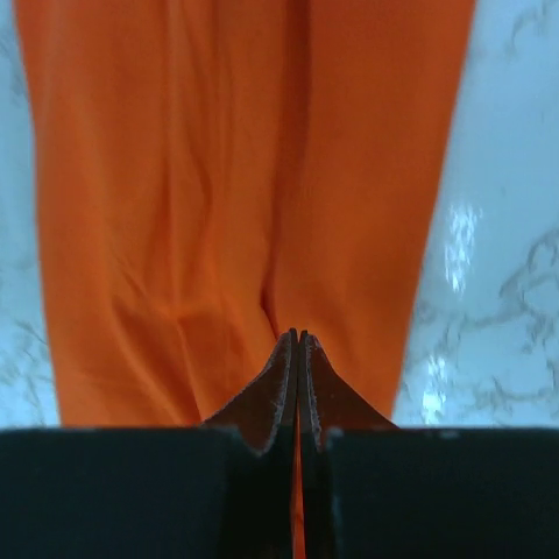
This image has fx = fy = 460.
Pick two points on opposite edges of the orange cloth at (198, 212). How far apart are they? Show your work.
Real span ≈ 17.3 cm
Edges: (39, 212), (431, 212)
Apparent span = 431 − 39 = 392 px
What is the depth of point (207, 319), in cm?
20.1
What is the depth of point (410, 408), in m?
0.204
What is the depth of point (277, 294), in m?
0.192
